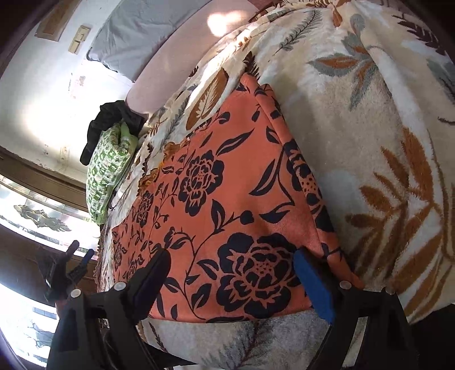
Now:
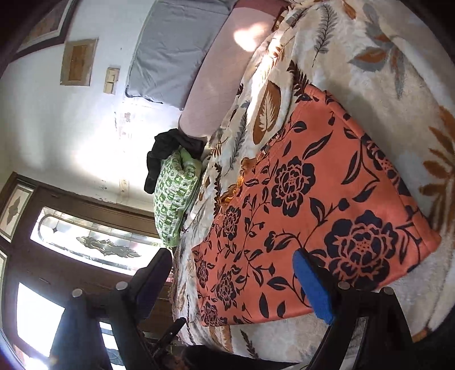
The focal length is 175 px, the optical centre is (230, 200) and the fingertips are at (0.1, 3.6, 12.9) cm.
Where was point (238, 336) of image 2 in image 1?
[147, 328]
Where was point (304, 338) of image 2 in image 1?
[202, 344]
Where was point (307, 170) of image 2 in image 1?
[216, 168]
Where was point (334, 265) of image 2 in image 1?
[226, 281]
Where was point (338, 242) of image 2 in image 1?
[234, 257]
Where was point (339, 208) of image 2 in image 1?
[240, 220]
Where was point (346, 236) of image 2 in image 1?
[244, 254]
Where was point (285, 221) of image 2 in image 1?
[185, 219]
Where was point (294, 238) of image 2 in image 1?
[189, 240]
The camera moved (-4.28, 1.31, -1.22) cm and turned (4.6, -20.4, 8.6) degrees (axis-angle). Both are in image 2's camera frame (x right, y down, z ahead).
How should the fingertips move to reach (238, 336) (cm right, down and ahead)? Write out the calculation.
In image 1: (147, 328)
Lens distortion: too large to triangulate
Estimated depth ≈ 26.0 cm
Right of the camera ≈ 1.4 cm
Down from the camera ≈ 25.9 cm
From the fingertips = (right, down, depth) − fingertips = (1.4, 25.9, 26.0) − (0.1, 3.6, 12.9) = (1.3, 22.3, 13.1) cm
Between the fingers? no
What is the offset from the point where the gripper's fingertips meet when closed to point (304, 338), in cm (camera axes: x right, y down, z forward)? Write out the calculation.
In image 1: (202, 344)
Lens distortion: too large to triangulate
Estimated depth ≈ 14.3 cm
Right of the camera ≈ 8.6 cm
Down from the camera ≈ 16.0 cm
From the fingertips = (right, down, depth) − fingertips = (8.6, 16.0, 14.3) − (0.1, 3.6, 12.9) = (8.5, 12.4, 1.4) cm
Between the fingers? no
